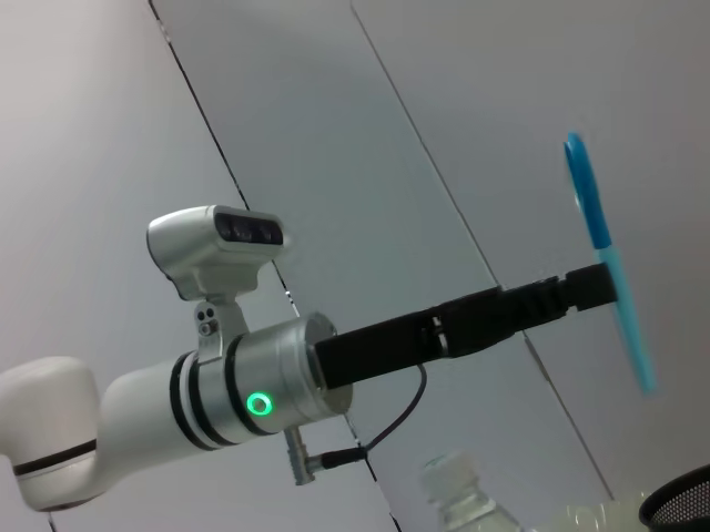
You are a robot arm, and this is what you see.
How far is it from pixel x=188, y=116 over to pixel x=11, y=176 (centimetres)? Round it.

About 27 centimetres apart.

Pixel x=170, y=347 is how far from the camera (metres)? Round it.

Estimated at 0.91 metres.

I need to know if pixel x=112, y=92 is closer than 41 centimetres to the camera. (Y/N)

N

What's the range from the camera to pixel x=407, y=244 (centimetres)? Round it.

Roughly 78 centimetres from the viewpoint.

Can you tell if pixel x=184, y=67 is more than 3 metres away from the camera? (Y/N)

N

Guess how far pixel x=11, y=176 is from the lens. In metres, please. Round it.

0.89 metres.

